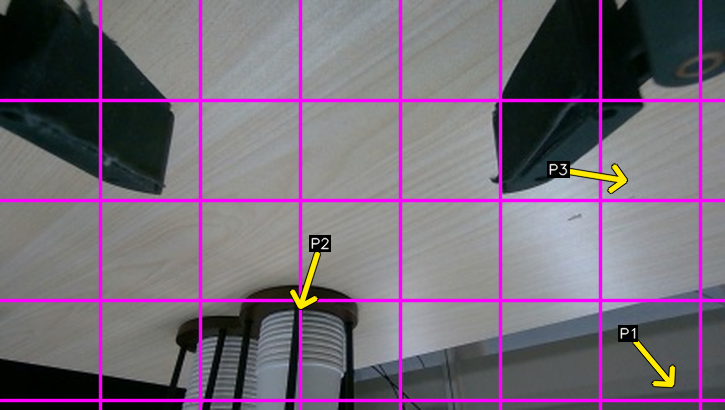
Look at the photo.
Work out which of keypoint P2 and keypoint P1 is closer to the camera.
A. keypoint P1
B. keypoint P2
B.
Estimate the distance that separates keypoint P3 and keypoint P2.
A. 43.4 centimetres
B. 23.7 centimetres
B.
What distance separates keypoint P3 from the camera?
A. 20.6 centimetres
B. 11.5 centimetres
A.
